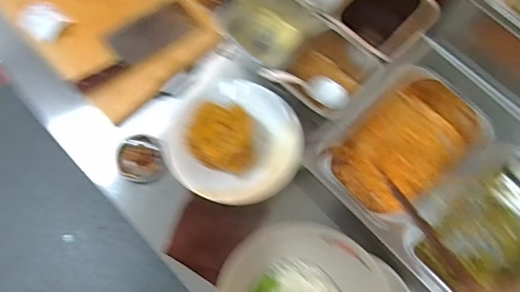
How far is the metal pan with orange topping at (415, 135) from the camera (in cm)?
70.3
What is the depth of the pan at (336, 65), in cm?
76.2
